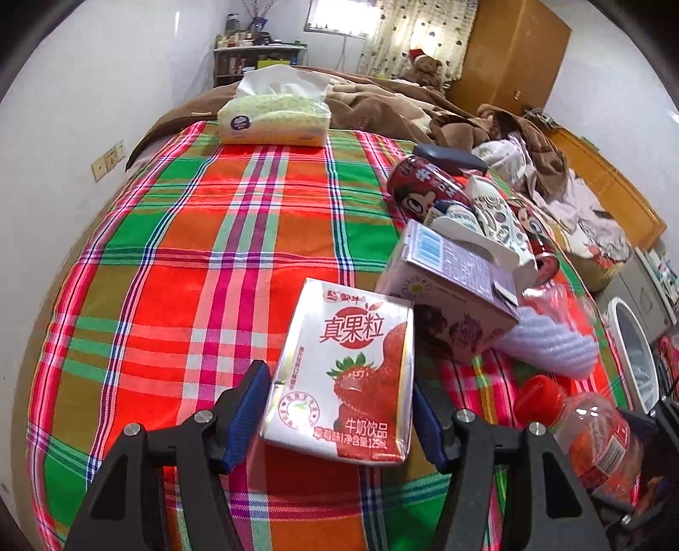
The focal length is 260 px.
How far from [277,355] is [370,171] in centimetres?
22.9

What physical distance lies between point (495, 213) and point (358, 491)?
19.0 cm

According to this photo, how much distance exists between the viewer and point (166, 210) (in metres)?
0.173

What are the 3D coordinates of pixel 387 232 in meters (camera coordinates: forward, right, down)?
(0.202, 0.040, -0.052)

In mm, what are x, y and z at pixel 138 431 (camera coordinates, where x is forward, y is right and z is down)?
(57, -64, 43)

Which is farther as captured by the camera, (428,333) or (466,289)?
(428,333)

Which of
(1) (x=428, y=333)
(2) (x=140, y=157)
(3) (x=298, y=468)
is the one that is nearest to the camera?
(3) (x=298, y=468)

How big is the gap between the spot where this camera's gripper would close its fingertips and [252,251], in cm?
9.2

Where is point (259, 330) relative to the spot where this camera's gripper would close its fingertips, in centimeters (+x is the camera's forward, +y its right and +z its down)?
(0.3, -4.1, -1.7)

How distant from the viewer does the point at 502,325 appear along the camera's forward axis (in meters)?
0.111

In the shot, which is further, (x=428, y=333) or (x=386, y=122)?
(x=386, y=122)

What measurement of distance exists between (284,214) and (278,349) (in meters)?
0.111

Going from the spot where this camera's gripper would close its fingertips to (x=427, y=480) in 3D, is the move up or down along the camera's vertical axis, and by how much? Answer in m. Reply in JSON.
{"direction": "down", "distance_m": 0.055}

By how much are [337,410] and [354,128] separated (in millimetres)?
495

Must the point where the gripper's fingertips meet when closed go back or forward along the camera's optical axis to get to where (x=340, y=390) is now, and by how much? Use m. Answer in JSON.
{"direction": "back", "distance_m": 0.042}

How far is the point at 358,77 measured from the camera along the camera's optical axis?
1099 mm

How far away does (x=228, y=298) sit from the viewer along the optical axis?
0.461ft

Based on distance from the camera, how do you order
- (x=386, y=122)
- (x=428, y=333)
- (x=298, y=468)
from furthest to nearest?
(x=386, y=122), (x=428, y=333), (x=298, y=468)

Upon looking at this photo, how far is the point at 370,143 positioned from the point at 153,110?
4.744ft

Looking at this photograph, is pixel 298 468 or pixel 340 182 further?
pixel 340 182

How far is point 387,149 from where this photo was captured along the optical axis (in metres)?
0.322

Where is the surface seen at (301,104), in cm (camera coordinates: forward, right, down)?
(25.8, -4.4, -23.9)

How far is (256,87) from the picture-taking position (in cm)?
24.7

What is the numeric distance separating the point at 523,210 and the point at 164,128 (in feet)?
1.860

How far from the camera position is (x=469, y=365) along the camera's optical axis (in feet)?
0.471

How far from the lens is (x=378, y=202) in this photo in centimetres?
22.7

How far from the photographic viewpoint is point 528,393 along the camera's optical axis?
11.7 cm
